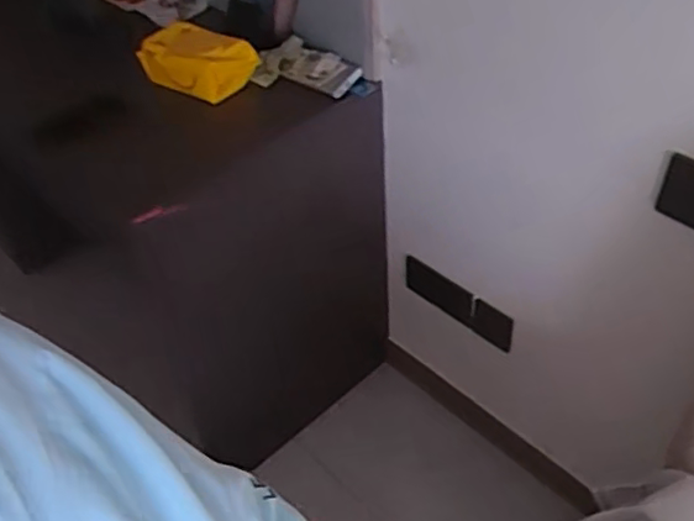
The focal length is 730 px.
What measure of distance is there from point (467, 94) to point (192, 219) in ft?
2.163

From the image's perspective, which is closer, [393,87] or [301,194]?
[393,87]

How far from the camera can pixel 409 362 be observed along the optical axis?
1.644 m

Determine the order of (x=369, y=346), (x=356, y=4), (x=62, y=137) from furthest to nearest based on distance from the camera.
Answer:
1. (x=369, y=346)
2. (x=62, y=137)
3. (x=356, y=4)

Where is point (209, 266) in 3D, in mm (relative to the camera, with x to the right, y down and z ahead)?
(-302, 12, 1608)

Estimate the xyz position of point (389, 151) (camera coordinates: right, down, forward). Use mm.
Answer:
(79, -203, 1362)

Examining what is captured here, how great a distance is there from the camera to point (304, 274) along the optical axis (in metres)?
1.618

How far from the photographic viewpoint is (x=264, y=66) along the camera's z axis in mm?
1255

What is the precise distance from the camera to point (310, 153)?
136.4cm

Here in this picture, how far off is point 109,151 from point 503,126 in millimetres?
689

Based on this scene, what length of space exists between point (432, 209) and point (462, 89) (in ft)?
0.946

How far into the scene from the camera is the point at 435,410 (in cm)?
165.1

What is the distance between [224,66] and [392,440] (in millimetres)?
929

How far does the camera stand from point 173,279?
5.350ft

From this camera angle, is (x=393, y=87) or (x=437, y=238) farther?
(x=437, y=238)

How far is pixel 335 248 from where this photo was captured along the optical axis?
1.565 metres

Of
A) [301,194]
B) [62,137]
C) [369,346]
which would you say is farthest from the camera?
[369,346]

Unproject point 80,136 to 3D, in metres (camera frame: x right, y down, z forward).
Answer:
(-0.474, -0.221, 1.307)

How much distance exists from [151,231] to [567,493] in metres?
1.004

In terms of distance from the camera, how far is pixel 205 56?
1.194 m

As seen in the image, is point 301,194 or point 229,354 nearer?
point 301,194

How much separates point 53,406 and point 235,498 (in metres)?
0.141

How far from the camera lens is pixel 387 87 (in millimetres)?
1245
